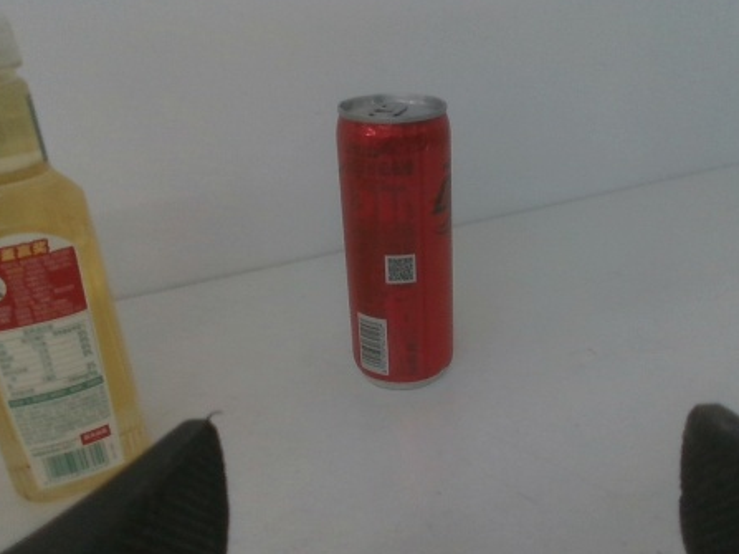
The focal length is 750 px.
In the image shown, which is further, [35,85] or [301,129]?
[301,129]

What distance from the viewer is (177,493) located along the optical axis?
3.95 inches

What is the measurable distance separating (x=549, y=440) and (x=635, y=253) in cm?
22.9

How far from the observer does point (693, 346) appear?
0.420m

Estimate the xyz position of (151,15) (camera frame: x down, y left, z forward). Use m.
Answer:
(-0.162, 0.134, 0.479)

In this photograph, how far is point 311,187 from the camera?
56.1 centimetres

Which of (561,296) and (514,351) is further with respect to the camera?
(561,296)

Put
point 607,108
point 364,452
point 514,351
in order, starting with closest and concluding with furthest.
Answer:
point 364,452 < point 514,351 < point 607,108

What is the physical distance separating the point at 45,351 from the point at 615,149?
0.492m

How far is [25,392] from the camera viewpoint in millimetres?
323

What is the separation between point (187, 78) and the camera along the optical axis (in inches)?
19.76

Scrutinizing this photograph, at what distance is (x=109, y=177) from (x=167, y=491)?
17.71 inches

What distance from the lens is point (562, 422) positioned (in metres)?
0.371

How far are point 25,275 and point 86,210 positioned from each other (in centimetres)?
3.7

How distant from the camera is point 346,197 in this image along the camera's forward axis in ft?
1.193

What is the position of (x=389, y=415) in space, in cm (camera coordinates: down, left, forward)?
(7.2, -1.0, 39.0)

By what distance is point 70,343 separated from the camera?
0.322 meters

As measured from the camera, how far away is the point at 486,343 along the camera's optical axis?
445 millimetres

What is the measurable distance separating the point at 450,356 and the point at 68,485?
195mm

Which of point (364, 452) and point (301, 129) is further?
point (301, 129)

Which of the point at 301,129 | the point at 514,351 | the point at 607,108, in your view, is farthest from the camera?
the point at 607,108

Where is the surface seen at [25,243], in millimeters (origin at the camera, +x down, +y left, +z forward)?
(-13, 131, 301)

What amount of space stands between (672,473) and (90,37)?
411 mm
